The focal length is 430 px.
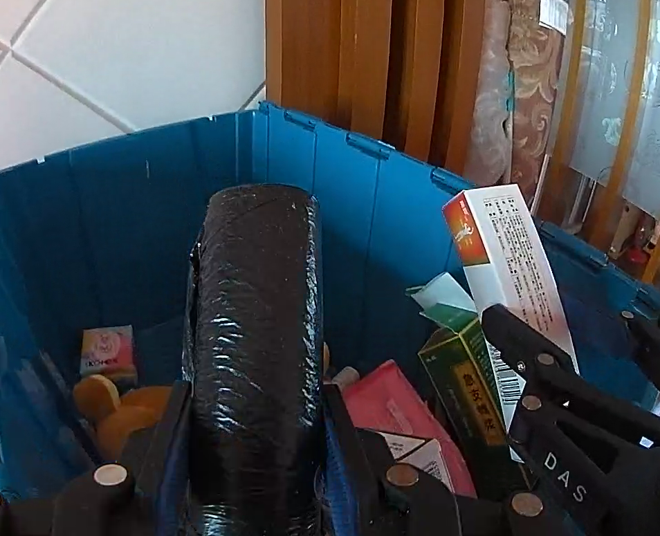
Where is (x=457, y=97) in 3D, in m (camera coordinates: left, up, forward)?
(-0.285, 0.361, 0.835)

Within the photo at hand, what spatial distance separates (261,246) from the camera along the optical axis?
118 millimetres

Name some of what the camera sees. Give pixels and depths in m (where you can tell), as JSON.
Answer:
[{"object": "open blue crate", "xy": [129, 205], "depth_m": 0.488}, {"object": "green box", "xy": [464, 392]}, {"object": "black roll", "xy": [253, 427], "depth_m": 0.098}]

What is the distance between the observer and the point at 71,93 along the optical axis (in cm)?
54.7

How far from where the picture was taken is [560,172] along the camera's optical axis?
1167 mm

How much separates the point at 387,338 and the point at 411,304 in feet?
0.190

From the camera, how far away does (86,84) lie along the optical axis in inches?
21.84

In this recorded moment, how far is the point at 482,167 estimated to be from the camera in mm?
963

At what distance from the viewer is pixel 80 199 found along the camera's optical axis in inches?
17.46

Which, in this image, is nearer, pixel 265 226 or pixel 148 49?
pixel 265 226

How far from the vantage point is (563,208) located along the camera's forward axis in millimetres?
1264

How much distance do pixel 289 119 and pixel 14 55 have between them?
17.60 inches

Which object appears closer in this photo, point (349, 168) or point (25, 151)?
point (349, 168)

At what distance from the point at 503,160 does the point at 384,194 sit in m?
0.710

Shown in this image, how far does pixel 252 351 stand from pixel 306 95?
66.2cm

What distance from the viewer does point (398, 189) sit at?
38.8cm

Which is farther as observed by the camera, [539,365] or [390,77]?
[390,77]

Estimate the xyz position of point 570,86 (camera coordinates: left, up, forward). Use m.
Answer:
(-0.714, 0.512, 1.005)
